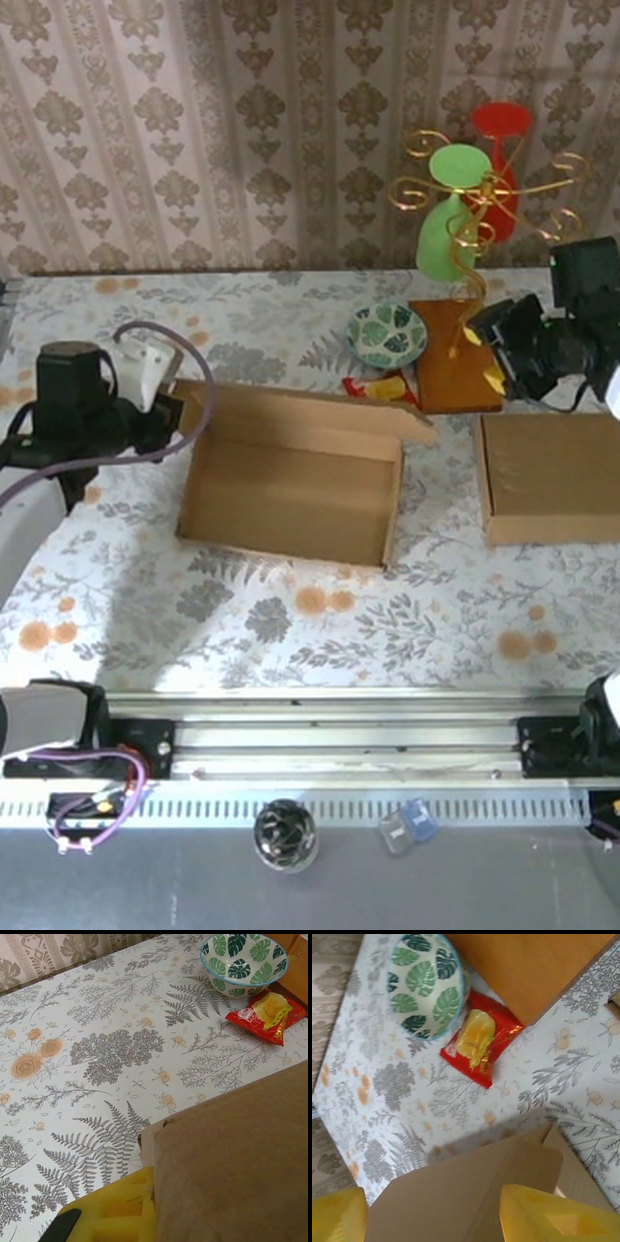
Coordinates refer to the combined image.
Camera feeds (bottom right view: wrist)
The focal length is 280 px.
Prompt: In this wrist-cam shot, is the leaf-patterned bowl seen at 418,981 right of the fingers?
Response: No

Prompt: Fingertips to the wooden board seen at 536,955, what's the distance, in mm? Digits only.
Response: 251

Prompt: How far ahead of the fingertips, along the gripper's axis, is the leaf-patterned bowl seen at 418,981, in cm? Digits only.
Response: 32

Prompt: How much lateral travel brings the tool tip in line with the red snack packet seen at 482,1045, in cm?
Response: 6 right

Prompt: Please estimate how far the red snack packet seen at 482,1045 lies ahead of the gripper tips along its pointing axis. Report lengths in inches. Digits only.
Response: 10

